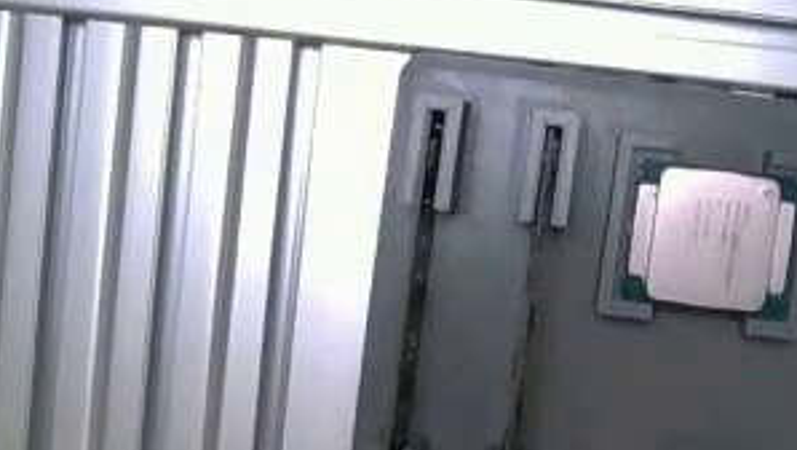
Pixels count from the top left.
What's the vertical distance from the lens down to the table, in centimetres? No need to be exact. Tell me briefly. The camera is 35 centimeters above the table.
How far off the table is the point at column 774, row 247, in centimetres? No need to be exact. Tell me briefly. The point at column 774, row 247 is 2 centimeters above the table.
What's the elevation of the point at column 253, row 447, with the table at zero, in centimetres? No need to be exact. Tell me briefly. The point at column 253, row 447 is 0 centimeters above the table.
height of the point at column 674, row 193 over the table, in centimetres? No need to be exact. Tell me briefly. Relative to the table, the height of the point at column 674, row 193 is 2 centimeters.
